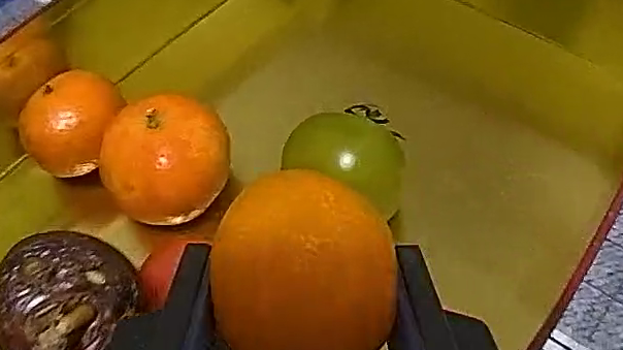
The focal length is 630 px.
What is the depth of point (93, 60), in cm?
22.6
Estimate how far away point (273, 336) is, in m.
0.096
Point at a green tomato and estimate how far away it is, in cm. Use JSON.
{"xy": [357, 151], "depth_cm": 16.6}
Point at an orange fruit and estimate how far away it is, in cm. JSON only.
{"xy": [300, 249], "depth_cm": 9.7}
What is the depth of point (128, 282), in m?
0.137
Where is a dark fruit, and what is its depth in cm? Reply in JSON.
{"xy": [59, 295], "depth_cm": 12.7}
